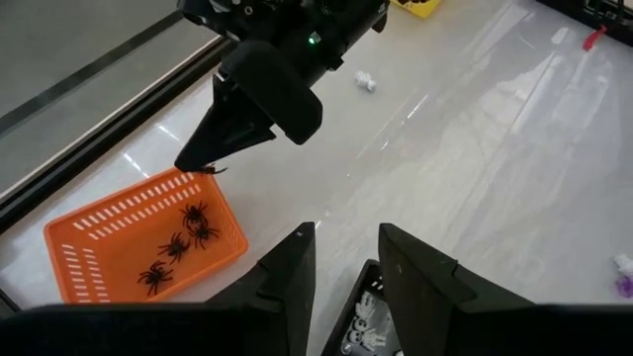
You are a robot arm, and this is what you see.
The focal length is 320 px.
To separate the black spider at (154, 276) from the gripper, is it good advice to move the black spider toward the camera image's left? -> yes
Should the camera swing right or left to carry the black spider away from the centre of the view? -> right
